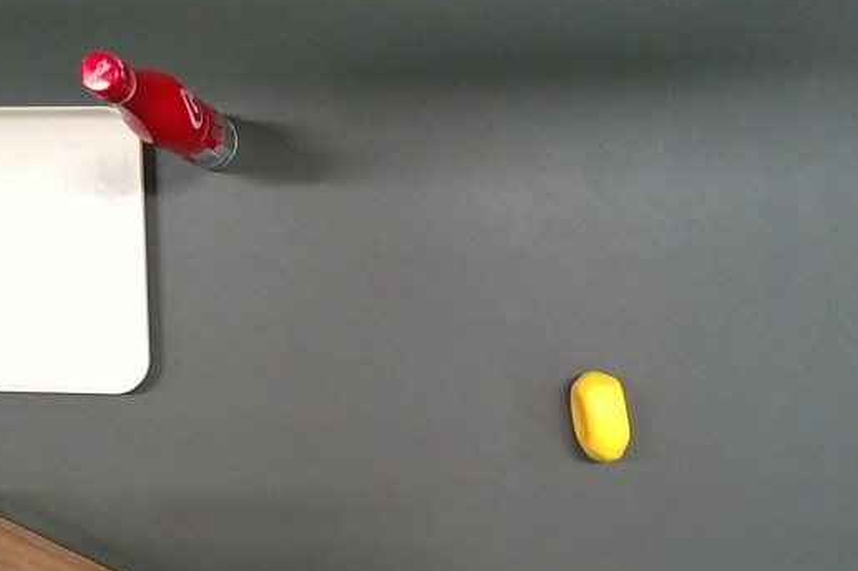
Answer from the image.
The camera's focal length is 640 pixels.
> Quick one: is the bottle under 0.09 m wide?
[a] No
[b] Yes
[b]
